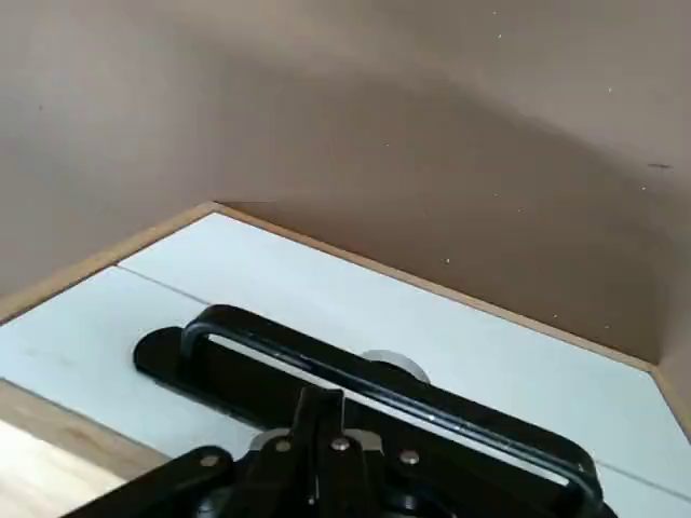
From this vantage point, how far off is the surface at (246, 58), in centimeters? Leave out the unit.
27.7

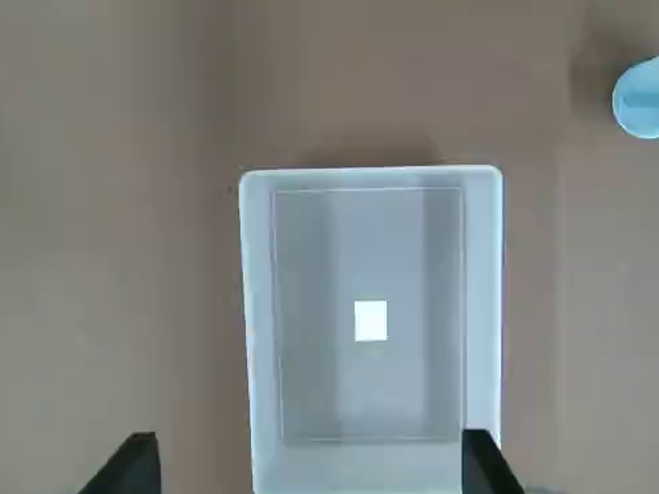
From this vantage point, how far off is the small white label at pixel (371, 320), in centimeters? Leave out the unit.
57.4

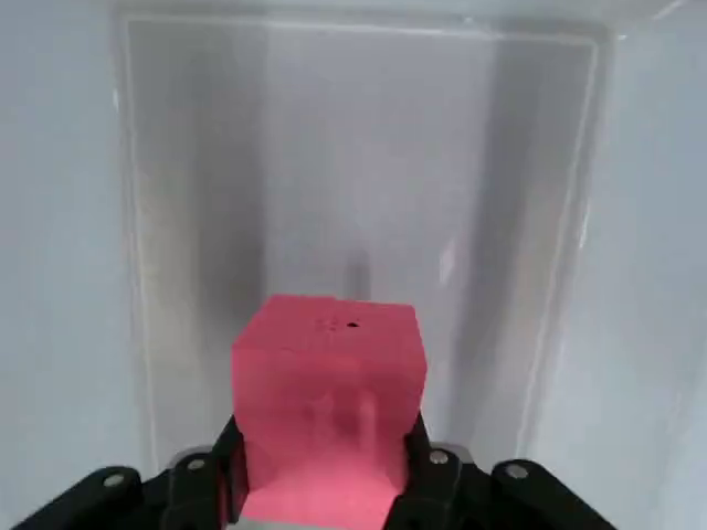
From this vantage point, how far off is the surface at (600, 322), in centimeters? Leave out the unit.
20.0

